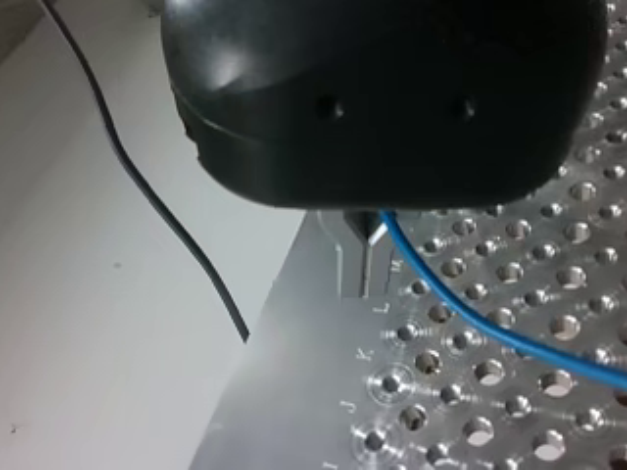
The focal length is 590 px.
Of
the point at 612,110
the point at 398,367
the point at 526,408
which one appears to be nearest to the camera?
the point at 526,408

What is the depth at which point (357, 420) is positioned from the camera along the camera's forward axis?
194 mm

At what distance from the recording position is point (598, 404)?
0.174 metres

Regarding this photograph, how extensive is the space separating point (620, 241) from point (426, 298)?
0.227 feet

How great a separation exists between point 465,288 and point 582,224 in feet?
0.160

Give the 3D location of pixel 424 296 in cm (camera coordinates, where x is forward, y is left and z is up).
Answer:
(21.7, -4.1, -2.3)

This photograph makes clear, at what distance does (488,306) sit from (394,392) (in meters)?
0.045

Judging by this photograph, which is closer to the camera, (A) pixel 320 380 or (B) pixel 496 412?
(B) pixel 496 412

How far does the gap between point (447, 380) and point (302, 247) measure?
0.088 meters

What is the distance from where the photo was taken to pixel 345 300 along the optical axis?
228 mm

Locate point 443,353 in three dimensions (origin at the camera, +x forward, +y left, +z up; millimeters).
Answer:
(200, -44, -40)

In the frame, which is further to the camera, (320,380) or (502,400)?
(320,380)

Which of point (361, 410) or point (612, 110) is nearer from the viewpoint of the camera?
point (361, 410)

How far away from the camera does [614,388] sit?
17.5 cm

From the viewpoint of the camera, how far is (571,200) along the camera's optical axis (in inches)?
8.83

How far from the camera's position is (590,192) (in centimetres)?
22.4

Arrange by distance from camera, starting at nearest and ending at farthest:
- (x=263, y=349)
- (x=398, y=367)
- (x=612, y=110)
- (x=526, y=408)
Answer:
(x=526, y=408)
(x=398, y=367)
(x=263, y=349)
(x=612, y=110)

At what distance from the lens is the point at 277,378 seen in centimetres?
21.5

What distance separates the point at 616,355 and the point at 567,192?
0.070 metres

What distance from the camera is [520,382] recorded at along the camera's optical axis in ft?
0.608

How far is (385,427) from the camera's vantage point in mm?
190

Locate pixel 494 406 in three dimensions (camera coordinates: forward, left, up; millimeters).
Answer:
(183, -56, -53)

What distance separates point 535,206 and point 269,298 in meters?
0.110
